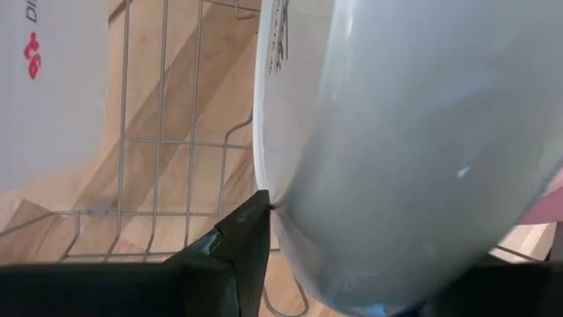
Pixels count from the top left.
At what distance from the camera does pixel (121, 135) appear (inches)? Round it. It's about 9 in away.
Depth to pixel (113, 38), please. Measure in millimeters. I'd say 221 mm.
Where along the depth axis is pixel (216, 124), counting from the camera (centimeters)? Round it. That's 25 cm.
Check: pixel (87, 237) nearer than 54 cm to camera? yes
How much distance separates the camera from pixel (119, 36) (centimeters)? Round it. 22 cm or so.
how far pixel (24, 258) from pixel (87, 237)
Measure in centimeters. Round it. Somewhere around 5 cm.
